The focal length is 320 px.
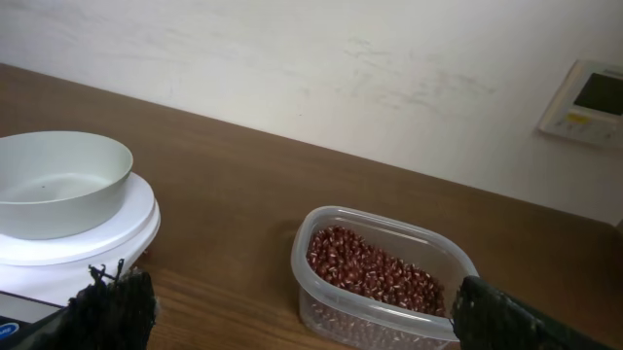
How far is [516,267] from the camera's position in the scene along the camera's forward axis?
0.423m

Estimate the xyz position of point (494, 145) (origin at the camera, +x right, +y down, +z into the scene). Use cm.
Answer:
(35.3, -5.5, 59.7)

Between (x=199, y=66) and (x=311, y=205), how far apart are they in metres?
0.369

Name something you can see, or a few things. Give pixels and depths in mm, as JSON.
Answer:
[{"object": "beans", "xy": [375, 270], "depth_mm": 278}, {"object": "white wall panel", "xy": [586, 101], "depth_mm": 542}, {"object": "bowl", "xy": [58, 183], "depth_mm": 306}]

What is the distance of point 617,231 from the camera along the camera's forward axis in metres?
0.611

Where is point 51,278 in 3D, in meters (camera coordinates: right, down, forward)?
(-0.198, 0.081, 0.241)

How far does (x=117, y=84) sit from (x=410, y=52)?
22.84 inches

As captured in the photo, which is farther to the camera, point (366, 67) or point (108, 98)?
point (108, 98)

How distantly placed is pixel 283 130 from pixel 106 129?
0.307 m

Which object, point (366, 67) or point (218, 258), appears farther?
point (366, 67)

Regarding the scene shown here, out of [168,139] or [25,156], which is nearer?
[25,156]

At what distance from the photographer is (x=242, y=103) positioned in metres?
0.628

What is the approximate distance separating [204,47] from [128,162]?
377mm

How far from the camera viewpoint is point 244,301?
0.942ft

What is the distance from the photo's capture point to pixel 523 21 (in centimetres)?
50.2

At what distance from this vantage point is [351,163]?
597mm

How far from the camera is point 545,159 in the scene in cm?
59.7

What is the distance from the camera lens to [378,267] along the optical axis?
0.282 m
